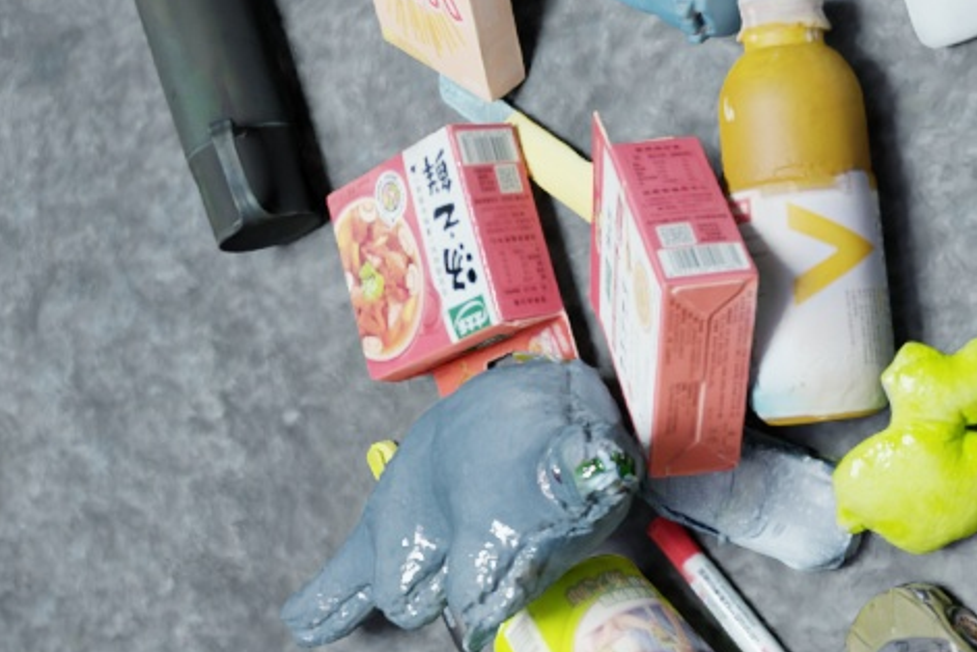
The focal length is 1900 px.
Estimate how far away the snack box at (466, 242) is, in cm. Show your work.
Endpoints: (413, 144), (477, 373)
True size: about 12.1 cm
Apparent size = sqrt((477 - 413)^2 + (373 - 144)^2) = 238 px
Depth = focal length * true size / apparent size = 1900 * 12.1 / 238 = 96.6 cm
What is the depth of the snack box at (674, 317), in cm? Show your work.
Endpoints: (672, 137), (672, 477)
True size: about 15.2 cm
Apparent size = 477 - 137 = 340 px
Depth = focal length * true size / apparent size = 1900 * 15.2 / 340 = 84.9 cm
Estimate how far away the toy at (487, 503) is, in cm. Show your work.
Endpoints: (304, 645), (606, 387)
True size: about 18.8 cm
Apparent size = sqrt((606 - 304)^2 + (645 - 387)^2) = 397 px
Depth = focal length * true size / apparent size = 1900 * 18.8 / 397 = 90.0 cm
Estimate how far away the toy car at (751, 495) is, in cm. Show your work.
Endpoints: (652, 477), (853, 555)
True size: about 10.0 cm
Apparent size = sqrt((853 - 652)^2 + (555 - 477)^2) = 216 px
Depth = focal length * true size / apparent size = 1900 * 10.0 / 216 = 88.0 cm
